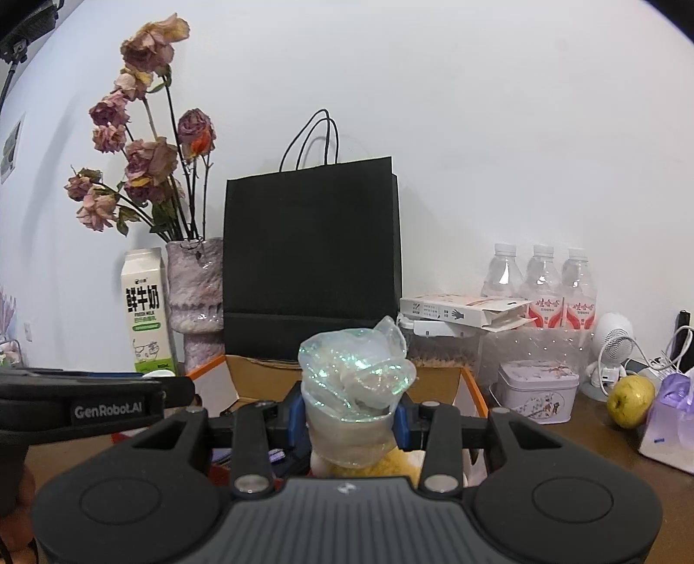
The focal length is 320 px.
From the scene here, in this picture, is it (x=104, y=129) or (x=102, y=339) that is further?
(x=102, y=339)

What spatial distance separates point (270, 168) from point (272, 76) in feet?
0.664

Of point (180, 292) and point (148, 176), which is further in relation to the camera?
point (180, 292)

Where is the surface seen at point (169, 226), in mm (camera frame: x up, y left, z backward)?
(145, 298, -466)

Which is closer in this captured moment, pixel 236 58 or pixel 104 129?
pixel 104 129

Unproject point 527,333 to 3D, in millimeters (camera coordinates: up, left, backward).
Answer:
(-30, -260, -417)

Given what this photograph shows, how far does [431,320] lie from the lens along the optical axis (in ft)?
1.301

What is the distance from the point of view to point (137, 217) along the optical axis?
17.51 inches

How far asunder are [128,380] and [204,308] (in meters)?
0.389

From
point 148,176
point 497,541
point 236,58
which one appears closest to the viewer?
point 497,541

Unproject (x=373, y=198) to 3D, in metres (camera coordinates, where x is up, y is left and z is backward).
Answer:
(0.139, -0.030, -0.373)

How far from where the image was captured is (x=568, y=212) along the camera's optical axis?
1.352 feet

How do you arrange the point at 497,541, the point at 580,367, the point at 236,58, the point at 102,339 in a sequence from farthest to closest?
1. the point at 102,339
2. the point at 236,58
3. the point at 580,367
4. the point at 497,541

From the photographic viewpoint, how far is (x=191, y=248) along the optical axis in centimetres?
44.6

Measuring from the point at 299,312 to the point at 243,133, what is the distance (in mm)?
379

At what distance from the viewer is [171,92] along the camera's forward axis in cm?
54.6

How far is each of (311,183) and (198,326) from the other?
27.5 cm

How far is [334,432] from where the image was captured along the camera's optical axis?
0.114 metres

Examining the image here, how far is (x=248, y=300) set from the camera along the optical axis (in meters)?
0.451

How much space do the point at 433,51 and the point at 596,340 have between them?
55.1 centimetres

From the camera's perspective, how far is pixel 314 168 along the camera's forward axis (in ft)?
1.298

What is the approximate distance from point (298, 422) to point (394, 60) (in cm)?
58.9

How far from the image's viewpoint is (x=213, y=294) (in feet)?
1.548
